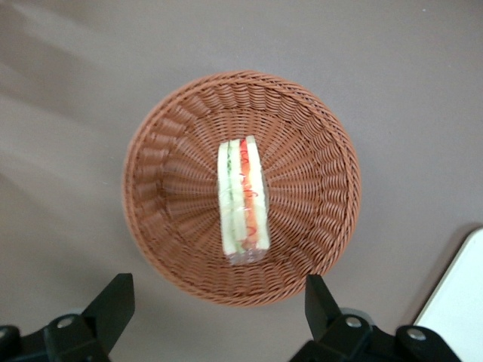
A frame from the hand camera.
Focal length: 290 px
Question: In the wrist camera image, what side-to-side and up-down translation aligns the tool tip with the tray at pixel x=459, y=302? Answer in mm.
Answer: right by 326 millimetres / down by 159 millimetres

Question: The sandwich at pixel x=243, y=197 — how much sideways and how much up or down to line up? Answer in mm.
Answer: right by 13 millimetres / up by 14 millimetres

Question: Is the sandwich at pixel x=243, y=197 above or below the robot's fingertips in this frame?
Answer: above

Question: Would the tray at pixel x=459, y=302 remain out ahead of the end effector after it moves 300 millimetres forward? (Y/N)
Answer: N

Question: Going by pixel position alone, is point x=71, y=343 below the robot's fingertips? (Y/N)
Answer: Y

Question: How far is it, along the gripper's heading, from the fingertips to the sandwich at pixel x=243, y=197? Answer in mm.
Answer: 152 millimetres

